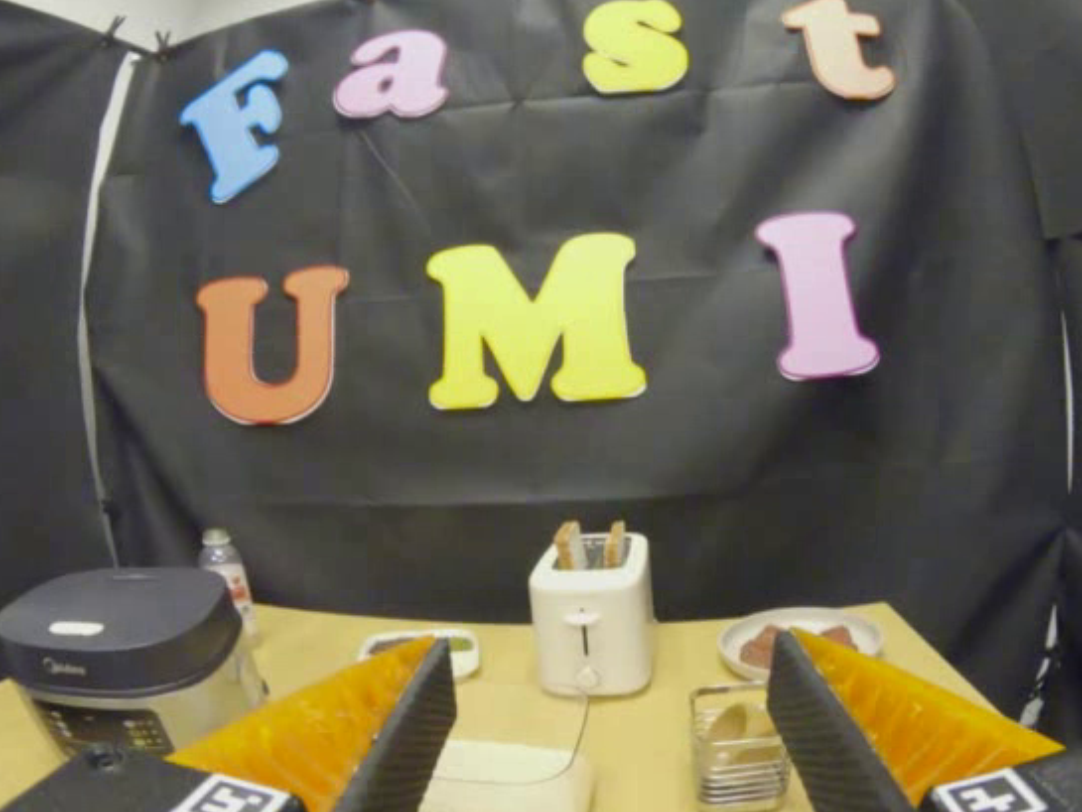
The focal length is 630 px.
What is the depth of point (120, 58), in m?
0.909
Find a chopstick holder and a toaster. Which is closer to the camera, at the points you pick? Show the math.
Chopstick holder: at (739, 751), depth ≈ 38.9 cm
Toaster: at (592, 616), depth ≈ 63.4 cm
Compare the depths: 38.9 < 63.4
Answer: chopstick holder
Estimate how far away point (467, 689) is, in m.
0.660
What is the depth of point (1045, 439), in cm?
89.5
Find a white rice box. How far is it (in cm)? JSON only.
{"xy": [507, 801], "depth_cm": 34.9}
